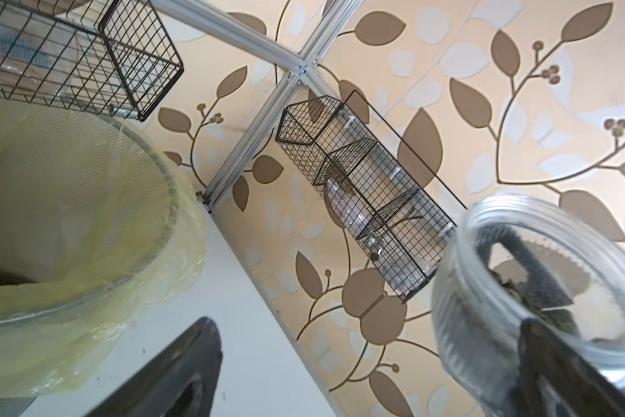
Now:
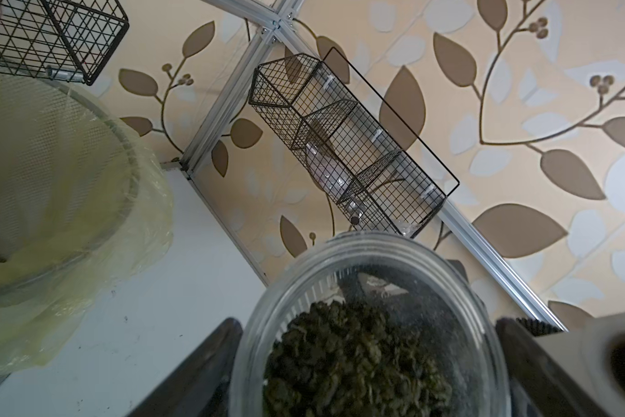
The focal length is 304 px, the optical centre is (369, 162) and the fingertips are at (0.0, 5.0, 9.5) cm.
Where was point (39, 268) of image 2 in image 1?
[91, 287]
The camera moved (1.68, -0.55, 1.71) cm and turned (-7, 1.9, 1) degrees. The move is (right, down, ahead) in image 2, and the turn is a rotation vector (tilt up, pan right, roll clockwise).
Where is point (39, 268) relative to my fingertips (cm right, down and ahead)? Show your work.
Match in image 1: (91, 287)
Lens distortion: small
Without the rotation = (91, 287) rotated by (7, -1.9, -1) degrees = (86, 253)
Shift in x = 86 − 39 = 47 px
Pixels from centre = 86 − 369 = -283 px
Depth = (focal length × move right − pixels from centre × move ahead) ÷ shift = (304 × 1.68 − (-283) × 1.71) ÷ 47 = (510.72 − (-483.93)) ÷ 47 = 994.65 ÷ 47 = 21.2 cm
Right of the camera ≈ -23.2 cm
Down from the camera ≈ 7.0 cm
From the fingertips = (right, down, depth) − fingertips = (-23.2, 7.0, 21.2) − (0.0, 5.0, 9.5) = (-23.2, 2.0, 11.7) cm
If I closed now, would that point be between the fingertips? no
